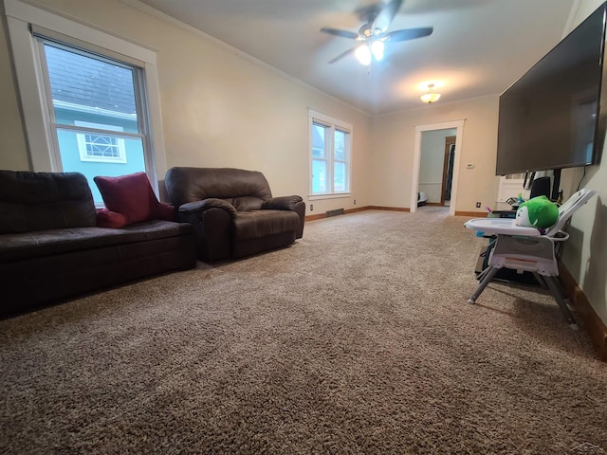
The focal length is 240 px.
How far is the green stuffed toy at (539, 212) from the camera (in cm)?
132.8
